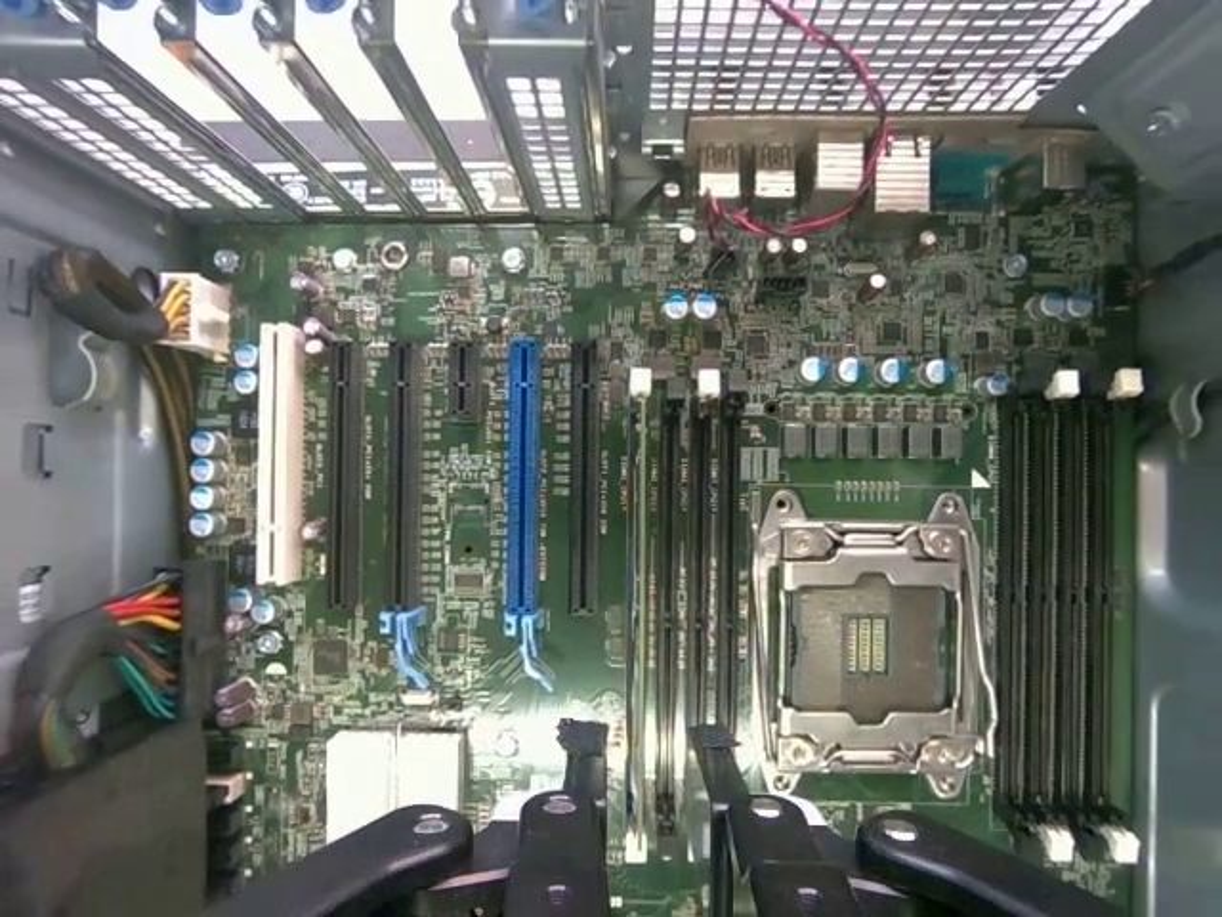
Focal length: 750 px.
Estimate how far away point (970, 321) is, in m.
0.255
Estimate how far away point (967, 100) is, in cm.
21.2
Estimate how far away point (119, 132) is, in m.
0.191
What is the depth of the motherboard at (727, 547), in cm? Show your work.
Real size ≈ 30.8 cm
Edges: (227, 563), (1131, 535)
Apparent size = √((1131 - 227)² + (563 - 535)²) = 904 px
Depth = focal length × real size / apparent size = 750 × 30.8 / 904 = 25.6 cm
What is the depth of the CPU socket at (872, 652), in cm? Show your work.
Real size ≈ 8.3 cm
Edges: (871, 770), (874, 521)
Apparent size = √((874 - 871)² + (770 - 521)²) = 249 px
Depth = focal length × real size / apparent size = 750 × 8.3 / 249 = 25.0 cm
